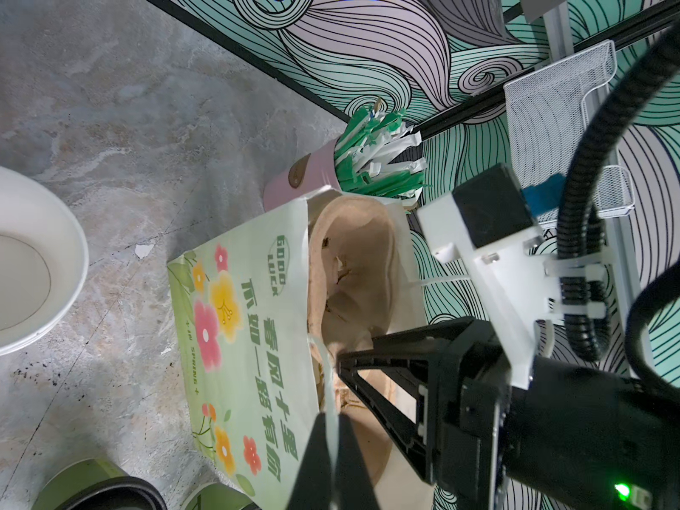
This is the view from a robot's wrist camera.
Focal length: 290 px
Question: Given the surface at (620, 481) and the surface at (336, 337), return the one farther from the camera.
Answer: surface at (336, 337)

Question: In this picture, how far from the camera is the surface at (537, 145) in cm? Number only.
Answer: 55.7

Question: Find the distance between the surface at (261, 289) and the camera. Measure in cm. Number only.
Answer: 16.2

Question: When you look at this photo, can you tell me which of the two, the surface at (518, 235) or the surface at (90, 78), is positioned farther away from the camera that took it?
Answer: surface at (90, 78)

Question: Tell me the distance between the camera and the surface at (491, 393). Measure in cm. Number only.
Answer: 11.0

